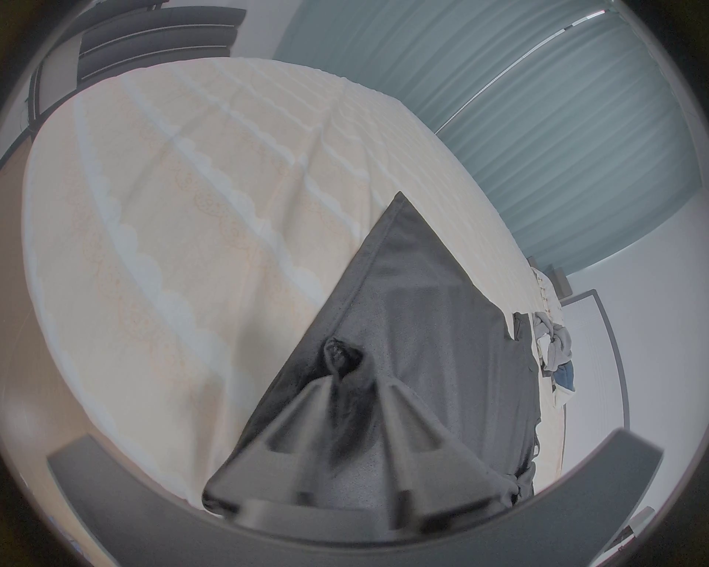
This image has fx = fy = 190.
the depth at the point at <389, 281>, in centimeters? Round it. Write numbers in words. Sixteen centimetres
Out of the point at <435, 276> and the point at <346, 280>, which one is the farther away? The point at <435, 276>
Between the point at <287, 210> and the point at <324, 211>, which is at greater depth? The point at <324, 211>
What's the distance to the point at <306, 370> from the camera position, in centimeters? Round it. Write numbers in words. Ten centimetres
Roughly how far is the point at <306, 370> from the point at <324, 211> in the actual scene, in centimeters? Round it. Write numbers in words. Thirteen centimetres
